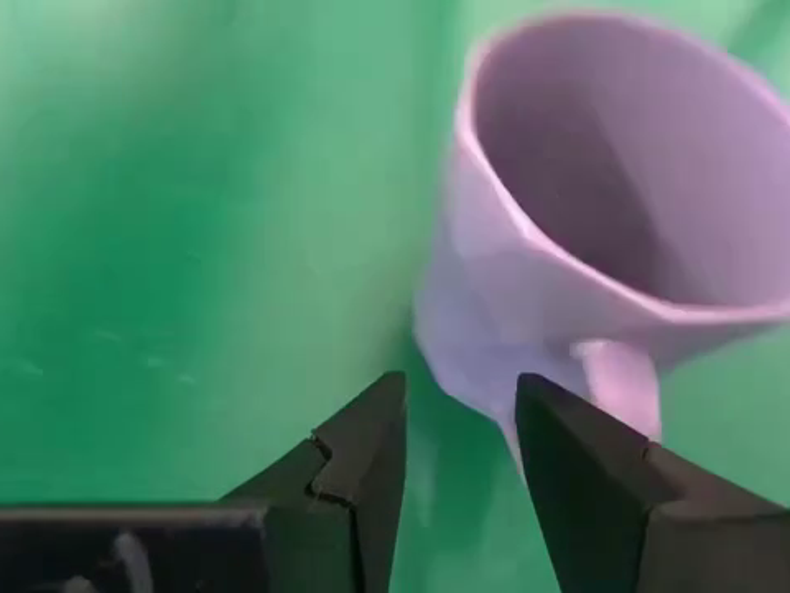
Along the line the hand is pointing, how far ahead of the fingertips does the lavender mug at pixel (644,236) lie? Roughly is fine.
Around 7 cm to go.

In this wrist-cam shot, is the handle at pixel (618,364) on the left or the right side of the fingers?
I'm going with right.

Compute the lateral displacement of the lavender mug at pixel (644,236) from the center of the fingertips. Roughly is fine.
Roughly 6 cm right.

